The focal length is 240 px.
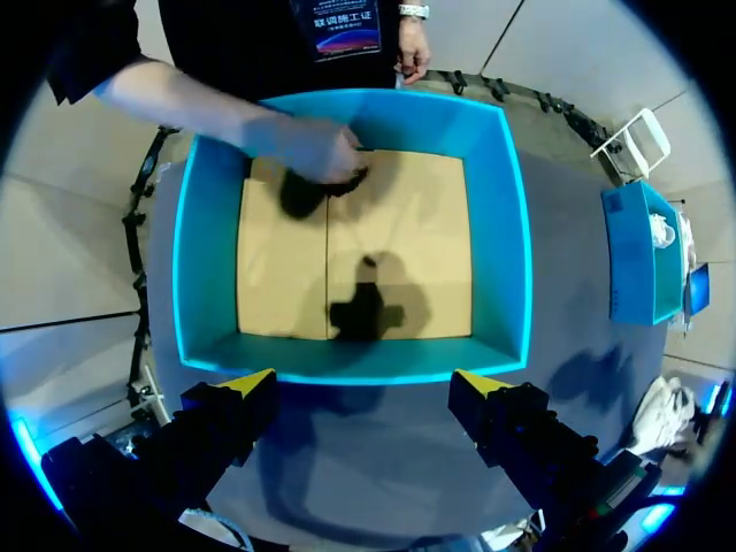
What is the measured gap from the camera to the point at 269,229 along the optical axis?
0.337m

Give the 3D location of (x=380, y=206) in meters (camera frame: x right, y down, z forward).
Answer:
(0.020, -0.109, 0.340)

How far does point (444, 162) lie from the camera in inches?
13.36

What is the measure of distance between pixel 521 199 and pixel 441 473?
47.3 centimetres

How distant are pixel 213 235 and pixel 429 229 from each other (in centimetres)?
30.2

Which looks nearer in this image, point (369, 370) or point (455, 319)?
point (369, 370)

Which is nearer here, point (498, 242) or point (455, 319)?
point (498, 242)

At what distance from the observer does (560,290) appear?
34.6 cm

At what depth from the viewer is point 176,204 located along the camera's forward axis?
13.49 inches

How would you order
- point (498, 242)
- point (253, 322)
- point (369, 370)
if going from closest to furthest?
1. point (369, 370)
2. point (498, 242)
3. point (253, 322)

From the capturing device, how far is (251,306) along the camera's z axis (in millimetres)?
338

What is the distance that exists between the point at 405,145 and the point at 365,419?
0.426 m

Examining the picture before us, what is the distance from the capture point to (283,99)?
20.6 cm

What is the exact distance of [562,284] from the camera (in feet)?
1.136

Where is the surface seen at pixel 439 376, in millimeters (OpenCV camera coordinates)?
(67, 87, 204)

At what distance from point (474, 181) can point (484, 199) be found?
0.141 ft

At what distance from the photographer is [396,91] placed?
8.06 inches

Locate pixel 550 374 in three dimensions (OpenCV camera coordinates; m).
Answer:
(0.355, 0.179, 0.345)

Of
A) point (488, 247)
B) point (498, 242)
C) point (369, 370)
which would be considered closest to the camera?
point (369, 370)

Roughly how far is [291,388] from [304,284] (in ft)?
0.538

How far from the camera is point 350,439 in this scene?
34.2 cm

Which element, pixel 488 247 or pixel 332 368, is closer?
pixel 332 368

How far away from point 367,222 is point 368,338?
0.542 ft
